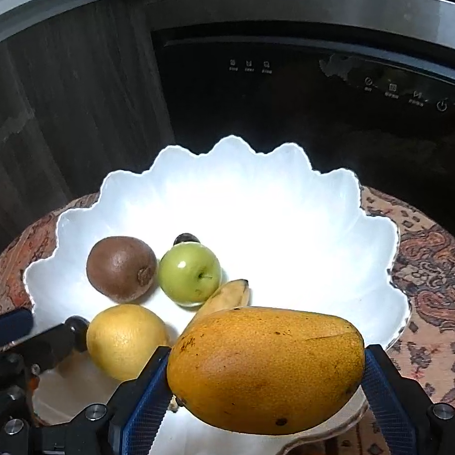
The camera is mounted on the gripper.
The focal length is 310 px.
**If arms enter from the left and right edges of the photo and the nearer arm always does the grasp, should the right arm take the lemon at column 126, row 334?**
No

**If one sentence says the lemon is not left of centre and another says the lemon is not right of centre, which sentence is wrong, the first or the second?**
The first

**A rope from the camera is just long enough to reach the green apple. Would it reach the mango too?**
Yes

